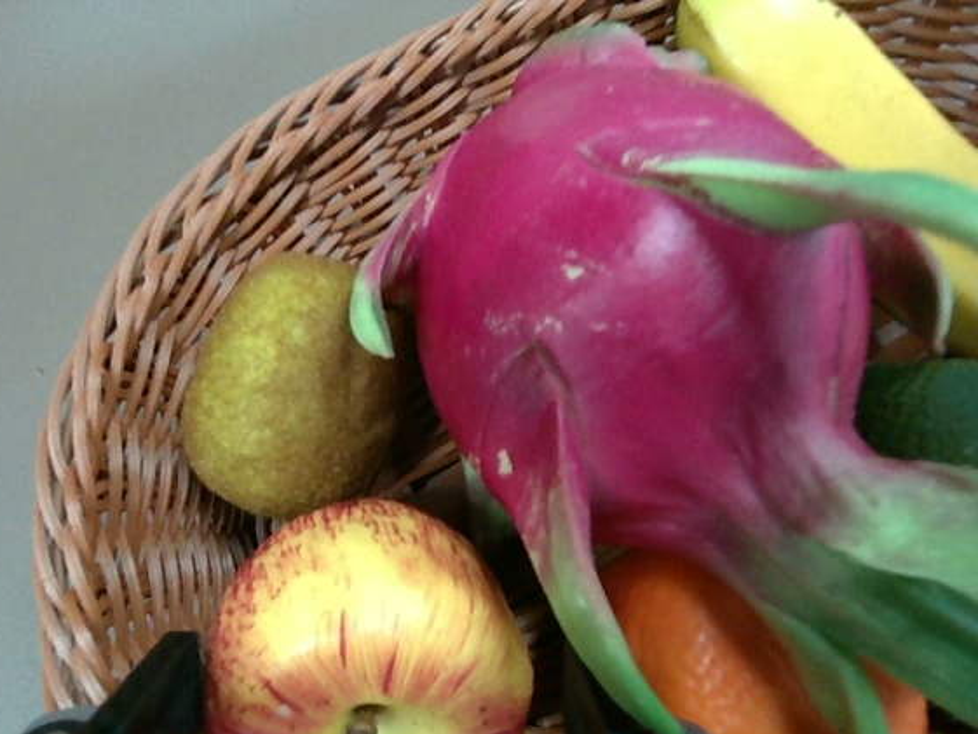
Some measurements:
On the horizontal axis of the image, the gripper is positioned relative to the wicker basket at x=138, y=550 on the right.
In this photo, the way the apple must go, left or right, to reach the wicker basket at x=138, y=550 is left.
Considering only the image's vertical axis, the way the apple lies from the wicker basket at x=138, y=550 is down.
